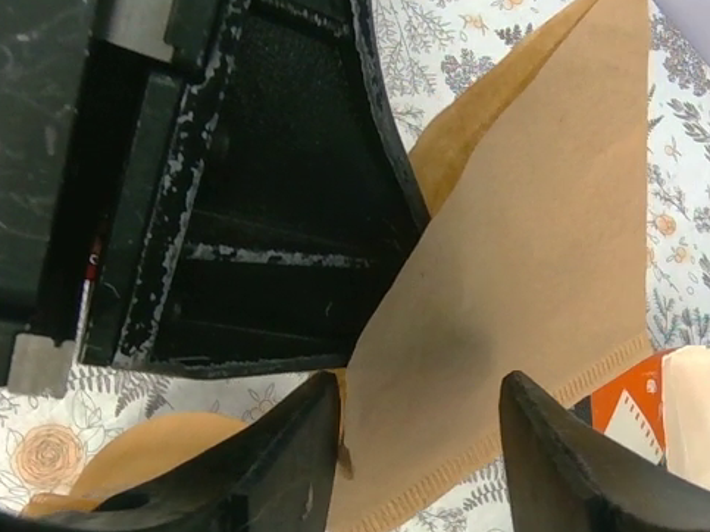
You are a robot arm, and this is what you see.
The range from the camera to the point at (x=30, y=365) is 3.5 inches.
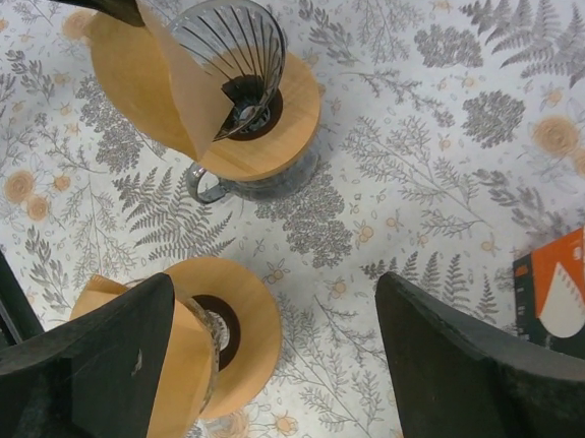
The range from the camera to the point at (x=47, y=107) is 20.6 inches.
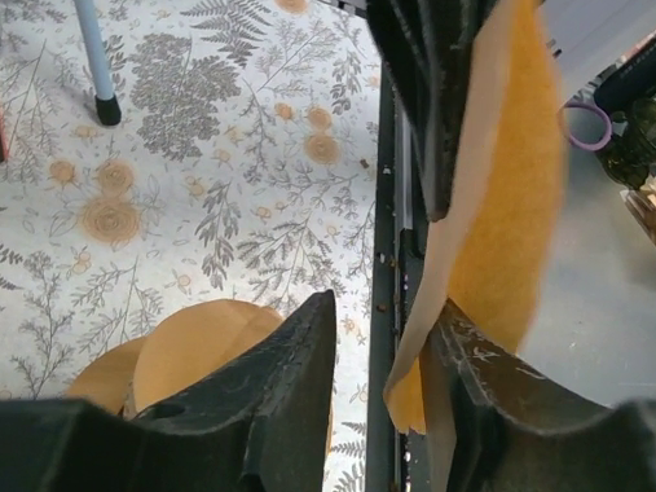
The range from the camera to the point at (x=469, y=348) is 3.8 inches.
